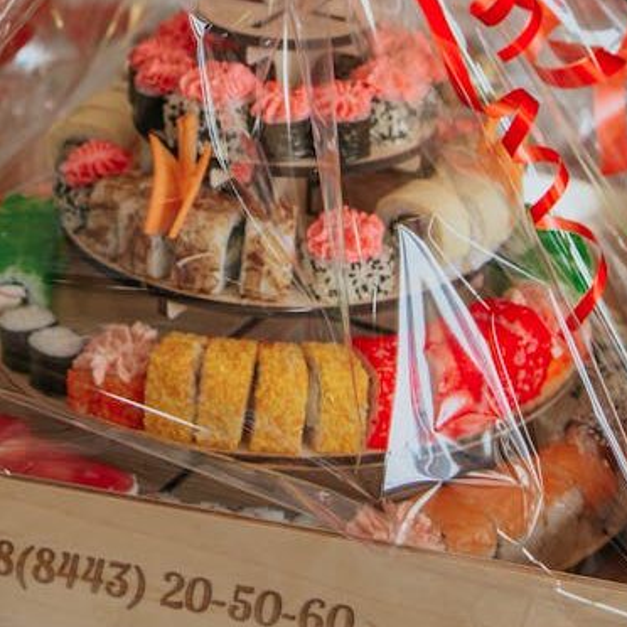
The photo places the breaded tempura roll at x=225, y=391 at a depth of 115.7 centimeters.
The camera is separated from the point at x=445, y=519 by 113.8 centimeters.
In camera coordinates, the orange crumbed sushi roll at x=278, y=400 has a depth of 115.4 centimeters.
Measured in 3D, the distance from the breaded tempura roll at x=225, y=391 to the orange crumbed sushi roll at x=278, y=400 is 2.3 centimeters.
